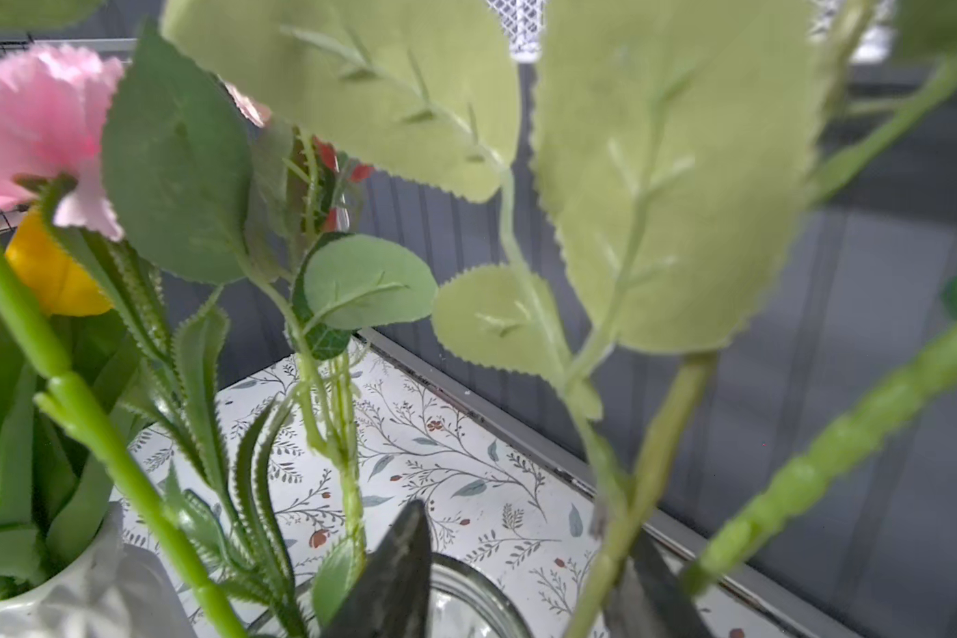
- what's the in-plane offset to the white ribbed vase from the tool tip's line
Give it in millimeters. Use a full sentence.
- To point right at the white ribbed vase, I need to shift 180 millimeters left and 129 millimeters down.
- In the gripper's frame of reference, is the ruffled pale pink bloom at 24,109 up or down from the jaws' axis, and how much, in millimeters? Use a full sentence.
- To line the gripper up with the ruffled pale pink bloom at 24,109 in its own frame, it must move 72 millimeters up.
- left/right distance from the fingertips to the ruffled pale pink bloom at 24,109
Give it in millimeters. Use a full sentence.
- Measured left/right from the fingertips, the ruffled pale pink bloom at 24,109 sits 100 millimeters left.
- tcp to the white ribbed vase along the approach axis, how far
Give it in millimeters. Use a full sentence.
- Projected onto the approach axis, the distance from the fingertips to the white ribbed vase comes to 46 millimeters.
- What's the along-axis gap between the gripper tips and the ruffled pale pink bloom at 24,109, in millimeters? Use a full sentence.
- Measured along the approach axis, the fingertips are short of the ruffled pale pink bloom at 24,109 by 31 millimeters.
